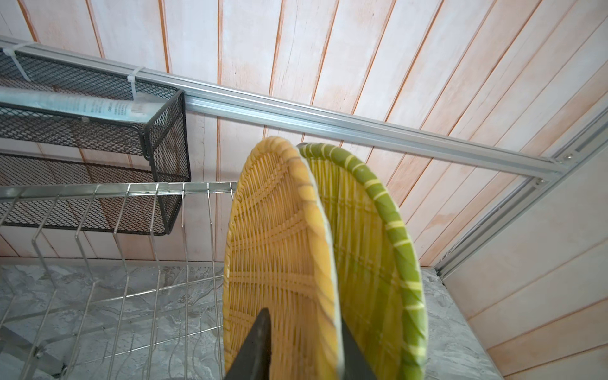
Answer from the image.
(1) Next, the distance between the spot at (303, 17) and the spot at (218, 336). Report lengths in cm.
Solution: 51.5
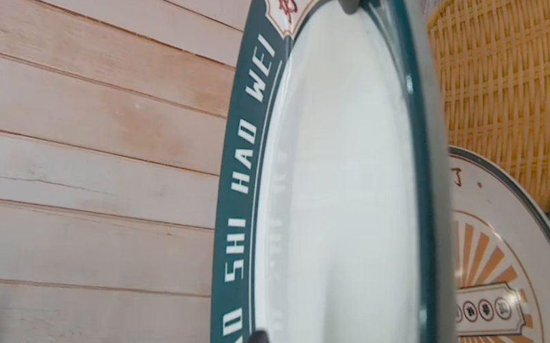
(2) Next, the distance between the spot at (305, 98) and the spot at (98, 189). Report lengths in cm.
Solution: 46.0
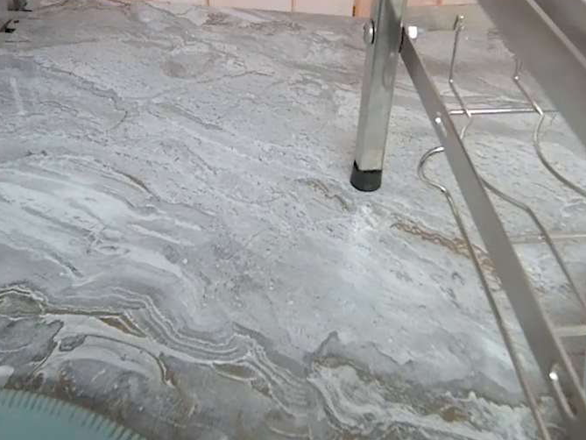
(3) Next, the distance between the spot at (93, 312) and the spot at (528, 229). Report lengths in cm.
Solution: 20.3
